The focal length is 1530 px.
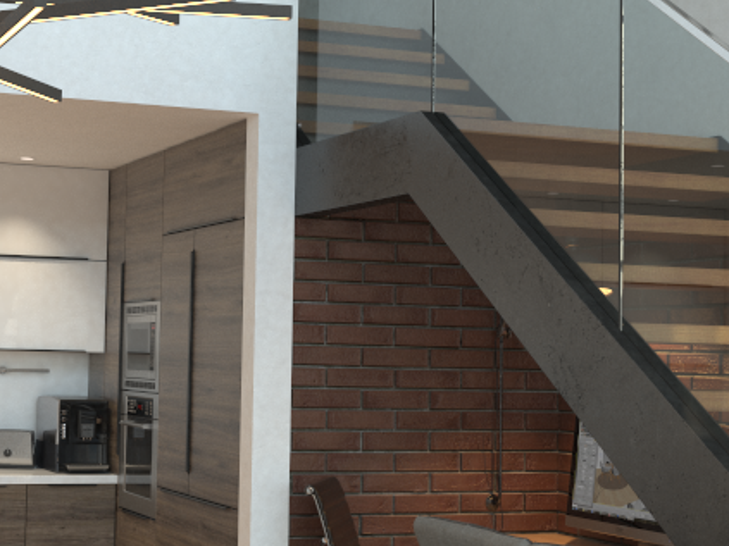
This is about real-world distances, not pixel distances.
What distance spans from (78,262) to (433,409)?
236 centimetres

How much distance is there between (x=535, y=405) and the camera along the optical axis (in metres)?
6.42

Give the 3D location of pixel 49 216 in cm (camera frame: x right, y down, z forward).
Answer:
(-160, -29, 766)

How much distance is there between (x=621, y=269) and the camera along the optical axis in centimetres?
411

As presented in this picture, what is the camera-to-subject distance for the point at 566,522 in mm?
6035

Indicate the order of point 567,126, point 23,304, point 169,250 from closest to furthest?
point 567,126 < point 169,250 < point 23,304

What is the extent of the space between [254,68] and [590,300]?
2214 millimetres

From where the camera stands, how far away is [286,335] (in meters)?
5.96

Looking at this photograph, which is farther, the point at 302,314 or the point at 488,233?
the point at 302,314

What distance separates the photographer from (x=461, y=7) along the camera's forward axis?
4934 mm

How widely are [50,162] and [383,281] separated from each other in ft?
7.36

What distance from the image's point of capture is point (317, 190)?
5794mm

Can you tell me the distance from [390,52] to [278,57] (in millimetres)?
747

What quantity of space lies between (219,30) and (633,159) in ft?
7.54

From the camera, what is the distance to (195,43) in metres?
5.84

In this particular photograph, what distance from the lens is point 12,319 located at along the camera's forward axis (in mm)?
7563

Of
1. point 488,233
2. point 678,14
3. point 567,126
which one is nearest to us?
point 678,14

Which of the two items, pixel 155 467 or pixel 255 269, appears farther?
pixel 155 467

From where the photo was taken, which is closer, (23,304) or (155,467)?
(155,467)

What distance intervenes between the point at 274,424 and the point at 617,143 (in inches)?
88.6

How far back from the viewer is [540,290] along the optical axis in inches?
172

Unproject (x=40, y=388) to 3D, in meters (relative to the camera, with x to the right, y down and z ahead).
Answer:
(-1.70, 0.61, 7.93)

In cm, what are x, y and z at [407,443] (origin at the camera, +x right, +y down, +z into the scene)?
(17, 68, 616)
